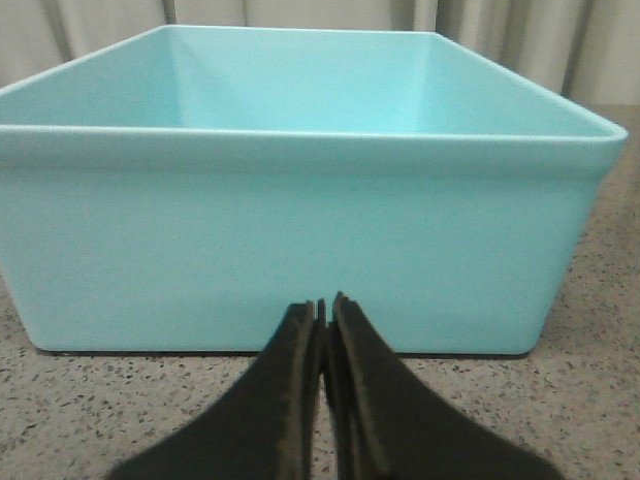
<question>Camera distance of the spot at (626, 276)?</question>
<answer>11.2 in.</answer>
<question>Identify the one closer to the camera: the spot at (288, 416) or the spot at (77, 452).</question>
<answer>The spot at (288, 416).</answer>
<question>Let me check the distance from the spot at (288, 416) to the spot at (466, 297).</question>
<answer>5.7 in.</answer>
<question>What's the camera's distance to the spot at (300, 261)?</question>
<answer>7.6 in.</answer>
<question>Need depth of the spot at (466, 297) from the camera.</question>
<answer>8.0 in.</answer>
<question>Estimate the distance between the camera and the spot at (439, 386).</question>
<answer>8.2 in.</answer>
